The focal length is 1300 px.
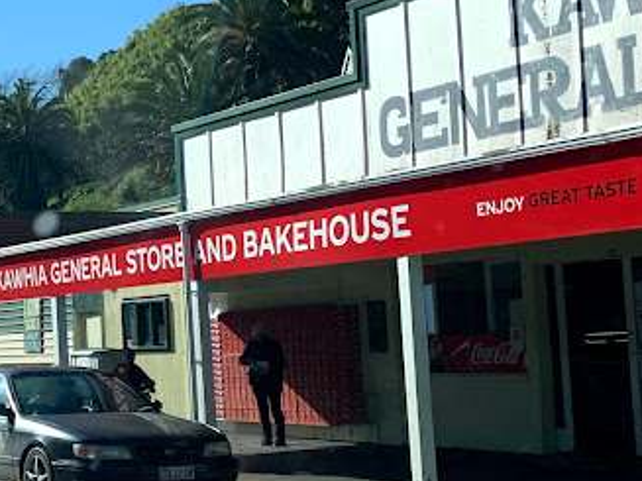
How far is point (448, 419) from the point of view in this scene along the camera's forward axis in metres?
16.6

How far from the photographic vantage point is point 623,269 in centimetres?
1454

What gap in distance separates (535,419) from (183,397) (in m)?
7.49

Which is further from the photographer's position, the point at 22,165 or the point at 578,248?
the point at 22,165

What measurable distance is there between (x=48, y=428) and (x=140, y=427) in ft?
2.79

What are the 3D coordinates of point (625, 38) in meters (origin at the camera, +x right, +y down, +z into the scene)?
(2.92, -1.95, 12.49)

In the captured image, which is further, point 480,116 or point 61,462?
point 480,116

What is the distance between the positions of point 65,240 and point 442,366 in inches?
200

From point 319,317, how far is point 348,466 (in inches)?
126

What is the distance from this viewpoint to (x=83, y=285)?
16495mm

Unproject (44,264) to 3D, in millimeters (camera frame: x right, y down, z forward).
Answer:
(-3742, 319, 17479)

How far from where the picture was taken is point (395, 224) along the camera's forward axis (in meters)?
11.6

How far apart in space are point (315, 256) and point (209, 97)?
34.8 metres

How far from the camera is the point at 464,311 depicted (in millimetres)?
16339

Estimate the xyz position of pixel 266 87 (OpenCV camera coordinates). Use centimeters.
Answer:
(-192, -535, 4510)

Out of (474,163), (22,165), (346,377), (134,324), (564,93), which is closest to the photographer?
(474,163)

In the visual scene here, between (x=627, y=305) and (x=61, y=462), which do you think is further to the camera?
(x=627, y=305)

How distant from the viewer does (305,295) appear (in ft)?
61.6

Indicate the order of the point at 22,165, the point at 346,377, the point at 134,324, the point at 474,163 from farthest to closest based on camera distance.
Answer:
1. the point at 22,165
2. the point at 134,324
3. the point at 346,377
4. the point at 474,163

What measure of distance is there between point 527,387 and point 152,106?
41.2 meters

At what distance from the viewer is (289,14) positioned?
48108mm

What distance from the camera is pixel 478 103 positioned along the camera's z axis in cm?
1402

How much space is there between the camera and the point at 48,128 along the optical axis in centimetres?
6648
